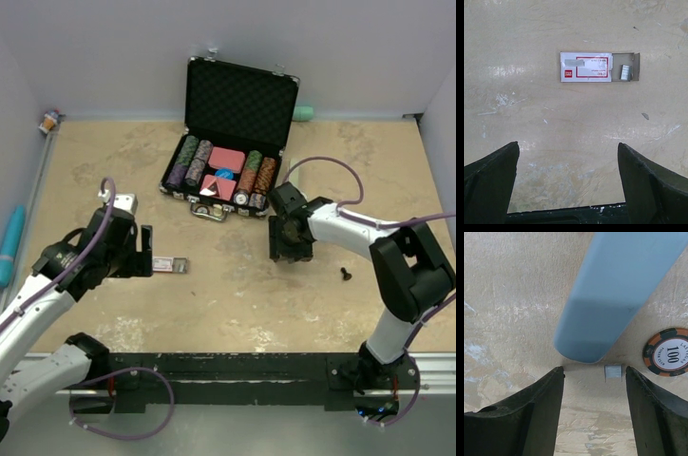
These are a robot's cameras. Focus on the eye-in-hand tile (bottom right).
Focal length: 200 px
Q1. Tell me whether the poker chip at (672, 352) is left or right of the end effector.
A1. Right.

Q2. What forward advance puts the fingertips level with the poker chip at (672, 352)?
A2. Approximately 1.0 cm.

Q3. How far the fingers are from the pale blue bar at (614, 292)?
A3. Approximately 8.7 cm.

